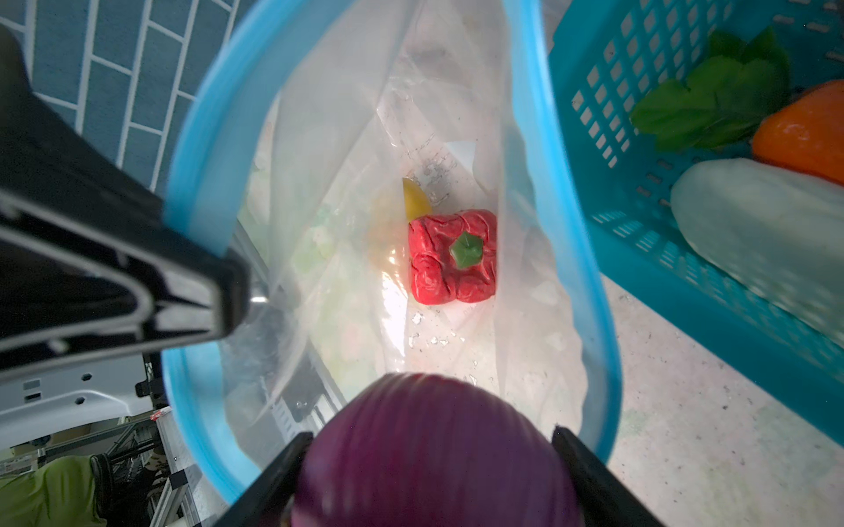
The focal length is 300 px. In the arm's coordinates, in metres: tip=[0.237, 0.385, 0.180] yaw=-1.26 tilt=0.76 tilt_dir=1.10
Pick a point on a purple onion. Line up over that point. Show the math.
Purple onion: at (434, 456)
Spot straight below the gripper: (425, 446)
Gap right in the picture ≈ 0.019 m
Gap up in the picture ≈ 0.013 m, ignoring height (the point only appears below the landing spot because of the viewpoint)
Picture right, in the arm's axes = (cos(yaw), sin(yaw)) = (cos(-1.26), sin(-1.26)) = (0.306, -0.952)
Picture up, in the arm's axes = (-sin(yaw), cos(yaw)) = (0.952, 0.306)
Move = gap right * picture right + gap up * picture up = 0.019 * (0.306, -0.952) + 0.013 * (0.952, 0.306) = (0.018, -0.014) m
Target = tip + move = (0.237, 0.385) + (0.018, -0.014) = (0.255, 0.371) m
Length of the move = sqrt(0.018^2 + (-0.014)^2) = 0.023 m
Lined up before the move (within 0.02 m)? 0.023 >= 0.02, so no
